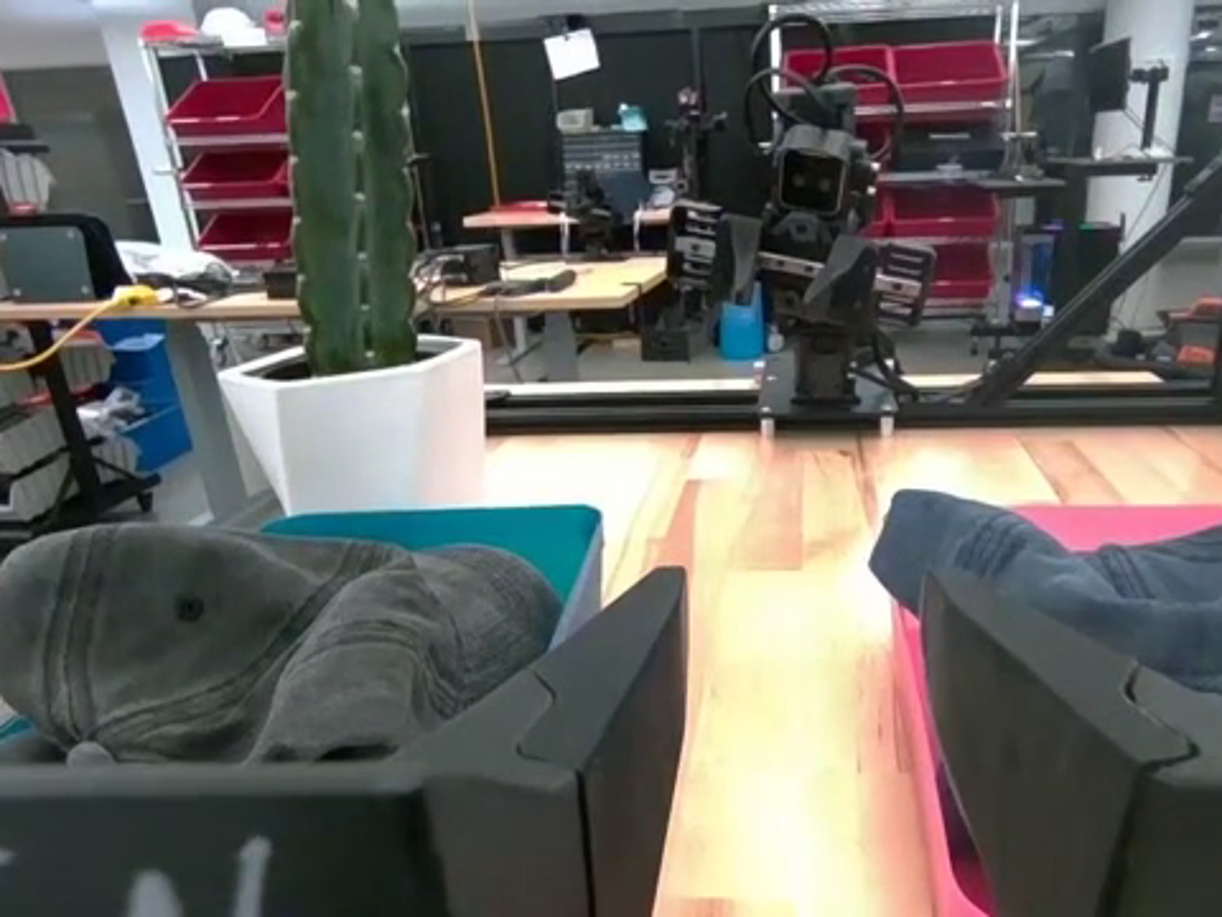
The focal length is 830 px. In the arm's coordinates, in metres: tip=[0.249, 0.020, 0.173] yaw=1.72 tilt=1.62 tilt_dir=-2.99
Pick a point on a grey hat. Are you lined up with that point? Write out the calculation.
Grey hat: at (187, 645)
Spot straight below the gripper: below the image
Error right in the image ≈ -0.205 m
Error up in the image ≈ 0.152 m
Image right, in the arm's axes = (cos(yaw), sin(yaw)) = (cos(1.72), sin(1.72)) = (-0.149, 0.989)
Image up, in the arm's axes = (-sin(yaw), cos(yaw)) = (-0.989, -0.149)
Move = error right * image right + error up * image up = -0.205 * (-0.149, 0.989) + 0.152 * (-0.989, -0.149) = (-0.120, -0.225) m
Goal = tip + move = (0.249, 0.020) + (-0.120, -0.225) = (0.129, -0.205) m
Length of the move = sqrt((-0.120)^2 + (-0.225)^2) = 0.255 m
Lined up (within 0.02 m)? 0.255 >= 0.02, so no
